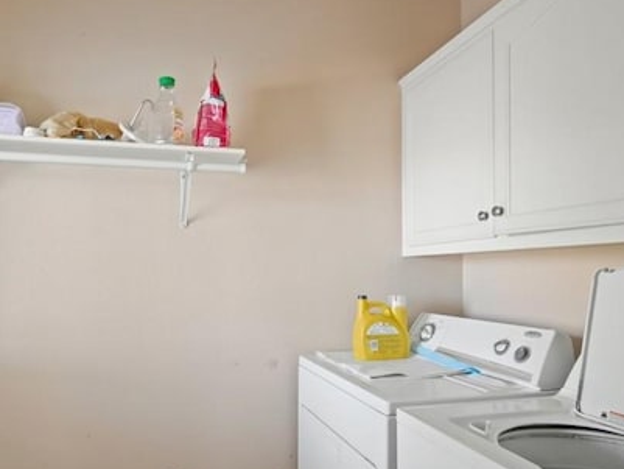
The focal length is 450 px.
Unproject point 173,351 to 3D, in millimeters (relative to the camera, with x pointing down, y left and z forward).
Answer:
(503, 597, 1845)

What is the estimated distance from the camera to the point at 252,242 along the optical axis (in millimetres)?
1988

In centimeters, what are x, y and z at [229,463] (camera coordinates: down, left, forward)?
(101, 36, 188)

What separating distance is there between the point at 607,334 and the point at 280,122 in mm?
1417

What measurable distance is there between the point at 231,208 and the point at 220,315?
1.55 feet

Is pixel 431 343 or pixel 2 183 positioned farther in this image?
pixel 431 343

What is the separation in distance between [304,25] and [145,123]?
0.86 meters

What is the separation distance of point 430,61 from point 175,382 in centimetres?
169

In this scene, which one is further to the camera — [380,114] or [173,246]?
[380,114]

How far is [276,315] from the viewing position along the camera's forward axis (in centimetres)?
200

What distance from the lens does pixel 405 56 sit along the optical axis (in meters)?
2.28

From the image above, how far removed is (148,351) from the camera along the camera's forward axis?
181 centimetres

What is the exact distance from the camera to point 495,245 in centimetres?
163

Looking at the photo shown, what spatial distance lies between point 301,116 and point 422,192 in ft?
2.07

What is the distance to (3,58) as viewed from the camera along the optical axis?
1.73m

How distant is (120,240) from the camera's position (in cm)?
181

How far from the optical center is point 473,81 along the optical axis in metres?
1.74

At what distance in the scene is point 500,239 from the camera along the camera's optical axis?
161 cm

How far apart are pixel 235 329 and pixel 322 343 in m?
0.41

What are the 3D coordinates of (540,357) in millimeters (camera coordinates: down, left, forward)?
(406, -729, 1561)

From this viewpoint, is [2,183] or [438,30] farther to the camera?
[438,30]
